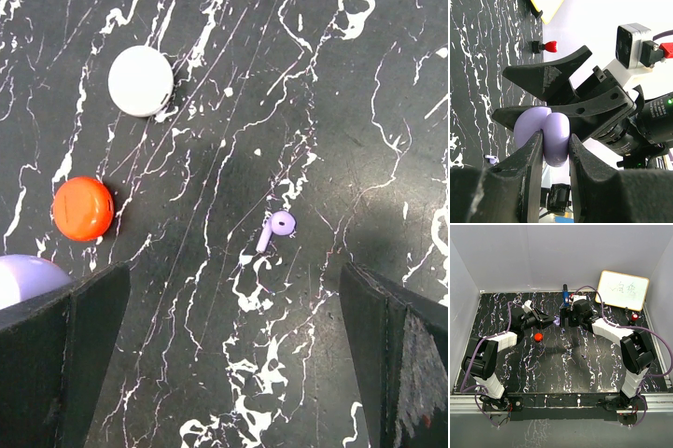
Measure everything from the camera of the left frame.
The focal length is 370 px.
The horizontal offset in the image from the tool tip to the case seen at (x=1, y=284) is 5.9 centimetres left.
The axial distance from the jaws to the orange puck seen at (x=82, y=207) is 10.5 centimetres.
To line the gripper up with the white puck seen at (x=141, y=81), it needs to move 6.9 centimetres left.
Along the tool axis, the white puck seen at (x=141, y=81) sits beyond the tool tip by 16.3 centimetres.
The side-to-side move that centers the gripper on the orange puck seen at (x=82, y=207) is 11.8 centimetres left.
